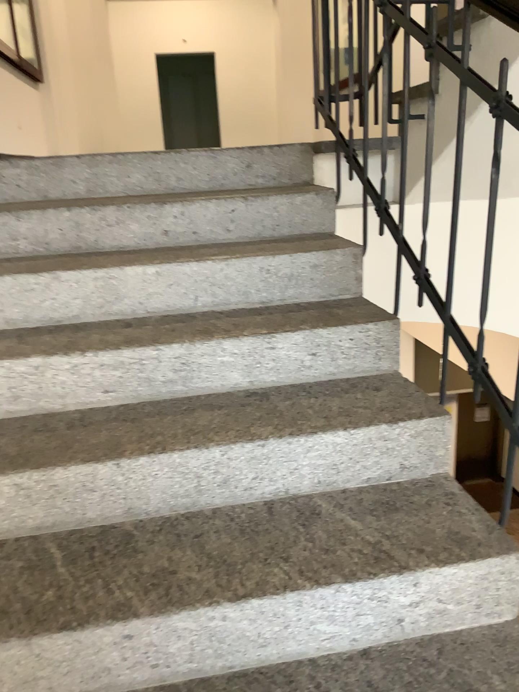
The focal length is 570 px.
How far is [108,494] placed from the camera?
1.26 meters

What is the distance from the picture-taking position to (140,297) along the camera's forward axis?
1744 mm

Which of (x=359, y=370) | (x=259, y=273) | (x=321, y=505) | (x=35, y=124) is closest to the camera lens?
(x=321, y=505)

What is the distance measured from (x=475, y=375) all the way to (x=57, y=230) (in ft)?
4.56

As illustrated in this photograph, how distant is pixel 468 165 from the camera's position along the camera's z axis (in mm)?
2080

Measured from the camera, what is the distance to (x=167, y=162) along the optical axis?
226 centimetres

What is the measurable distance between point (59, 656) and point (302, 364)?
0.88m

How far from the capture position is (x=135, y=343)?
1507mm

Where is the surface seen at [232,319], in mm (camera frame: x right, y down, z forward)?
(-76, -57, 1680)

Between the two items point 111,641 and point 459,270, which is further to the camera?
point 459,270

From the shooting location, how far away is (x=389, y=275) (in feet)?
8.03

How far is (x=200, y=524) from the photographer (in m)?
1.24

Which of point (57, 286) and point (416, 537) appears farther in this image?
point (57, 286)

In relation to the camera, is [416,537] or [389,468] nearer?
[416,537]

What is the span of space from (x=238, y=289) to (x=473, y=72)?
859 millimetres

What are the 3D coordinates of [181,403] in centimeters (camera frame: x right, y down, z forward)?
(-20, 17, 149)

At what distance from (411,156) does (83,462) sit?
67.7 inches

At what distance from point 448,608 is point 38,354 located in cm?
110

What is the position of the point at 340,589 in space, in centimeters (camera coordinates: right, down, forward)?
(15, 47, 107)

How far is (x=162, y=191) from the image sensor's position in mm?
2109

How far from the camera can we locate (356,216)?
7.49 ft

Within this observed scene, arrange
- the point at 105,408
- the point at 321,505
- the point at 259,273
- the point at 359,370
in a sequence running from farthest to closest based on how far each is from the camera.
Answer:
the point at 259,273
the point at 359,370
the point at 105,408
the point at 321,505

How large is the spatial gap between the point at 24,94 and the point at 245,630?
15.4 feet
